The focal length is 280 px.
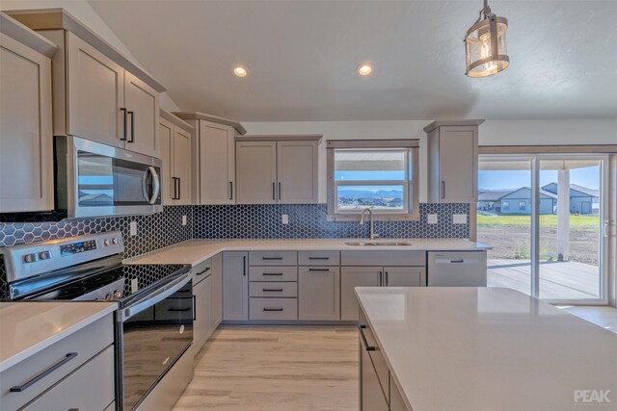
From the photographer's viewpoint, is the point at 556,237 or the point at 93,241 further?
the point at 556,237

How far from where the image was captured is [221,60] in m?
2.61

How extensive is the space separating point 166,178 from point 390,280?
241cm

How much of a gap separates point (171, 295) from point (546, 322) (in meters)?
1.92

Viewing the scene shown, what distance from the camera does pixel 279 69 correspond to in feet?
8.89

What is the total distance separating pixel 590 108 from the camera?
10.4 feet

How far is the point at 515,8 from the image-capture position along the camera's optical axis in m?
2.10

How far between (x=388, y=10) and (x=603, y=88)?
97.9 inches

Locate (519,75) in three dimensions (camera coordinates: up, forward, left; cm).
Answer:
(126, 270, -204)

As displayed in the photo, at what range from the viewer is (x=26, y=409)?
2.97 ft

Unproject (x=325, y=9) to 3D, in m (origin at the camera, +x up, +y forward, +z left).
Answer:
(1.52, 2.15, -0.13)

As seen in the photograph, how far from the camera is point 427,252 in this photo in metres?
2.91

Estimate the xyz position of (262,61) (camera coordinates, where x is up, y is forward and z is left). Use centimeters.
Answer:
(136, 262, 43)

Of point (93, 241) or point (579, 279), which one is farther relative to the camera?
point (579, 279)

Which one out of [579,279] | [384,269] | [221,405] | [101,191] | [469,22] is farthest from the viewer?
[579,279]

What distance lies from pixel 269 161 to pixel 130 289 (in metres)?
2.03

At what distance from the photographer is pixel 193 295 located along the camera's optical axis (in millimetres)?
2217

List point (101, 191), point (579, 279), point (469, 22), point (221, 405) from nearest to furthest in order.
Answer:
point (101, 191)
point (221, 405)
point (469, 22)
point (579, 279)

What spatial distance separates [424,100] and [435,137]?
0.44 m

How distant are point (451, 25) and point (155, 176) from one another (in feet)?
8.53

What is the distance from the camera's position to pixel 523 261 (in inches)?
142

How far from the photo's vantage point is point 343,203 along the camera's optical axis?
360cm

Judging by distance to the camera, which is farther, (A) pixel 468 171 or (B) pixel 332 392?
(A) pixel 468 171
